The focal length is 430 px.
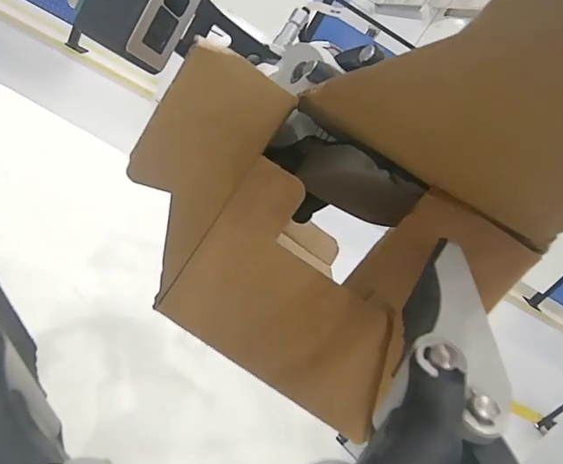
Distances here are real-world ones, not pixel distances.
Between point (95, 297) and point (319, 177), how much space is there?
32.1 cm

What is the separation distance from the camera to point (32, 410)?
68mm

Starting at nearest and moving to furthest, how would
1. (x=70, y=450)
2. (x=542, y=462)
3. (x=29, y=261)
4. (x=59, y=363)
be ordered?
(x=70, y=450) → (x=59, y=363) → (x=29, y=261) → (x=542, y=462)

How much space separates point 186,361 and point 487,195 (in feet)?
1.187

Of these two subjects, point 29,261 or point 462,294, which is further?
point 29,261

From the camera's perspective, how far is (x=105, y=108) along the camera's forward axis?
236.4 cm

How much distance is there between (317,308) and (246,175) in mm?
45

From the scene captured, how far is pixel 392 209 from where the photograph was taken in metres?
0.158

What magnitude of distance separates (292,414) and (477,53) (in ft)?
1.424

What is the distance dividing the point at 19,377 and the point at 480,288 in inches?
4.80

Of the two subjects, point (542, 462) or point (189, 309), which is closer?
point (189, 309)

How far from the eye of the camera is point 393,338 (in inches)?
5.26

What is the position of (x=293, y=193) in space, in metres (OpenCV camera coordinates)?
(0.003, -0.011, 0.119)

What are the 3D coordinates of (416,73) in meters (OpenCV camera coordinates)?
(0.029, -0.034, 0.095)

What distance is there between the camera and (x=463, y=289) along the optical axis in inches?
4.28

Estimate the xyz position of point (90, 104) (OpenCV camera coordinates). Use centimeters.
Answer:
(-109.4, -74.0, 228.4)

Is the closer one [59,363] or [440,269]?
[440,269]

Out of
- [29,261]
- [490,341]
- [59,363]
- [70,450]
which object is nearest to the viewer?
[490,341]

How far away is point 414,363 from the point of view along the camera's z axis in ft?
0.288

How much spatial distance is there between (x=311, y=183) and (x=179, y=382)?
0.296 m

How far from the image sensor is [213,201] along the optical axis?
0.372 feet

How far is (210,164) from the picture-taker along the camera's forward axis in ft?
0.354

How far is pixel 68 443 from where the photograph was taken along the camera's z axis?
0.920 ft
